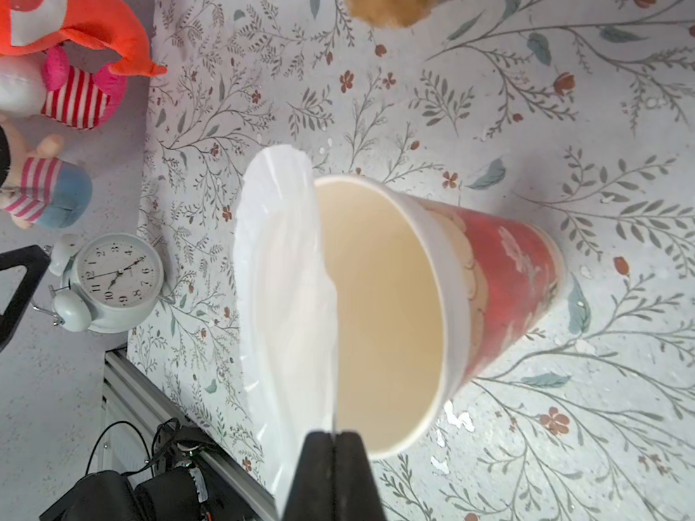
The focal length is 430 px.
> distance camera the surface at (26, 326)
Relative to the camera, the surface at (26, 326) sits at a depth of 63.2 cm.
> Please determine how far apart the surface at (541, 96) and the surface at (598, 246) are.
The 3D distance between the surface at (541, 96) and the surface at (598, 246) comes to 9.1 cm.
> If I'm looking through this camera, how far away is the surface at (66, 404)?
Looking through the camera, the surface at (66, 404) is about 70.7 cm away.
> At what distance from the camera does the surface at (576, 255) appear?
From the lens, the surface at (576, 255) is about 25.5 cm away.
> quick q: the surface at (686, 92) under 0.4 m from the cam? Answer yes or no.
Yes
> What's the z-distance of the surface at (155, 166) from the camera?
The surface at (155, 166) has a depth from the camera of 59.6 cm.
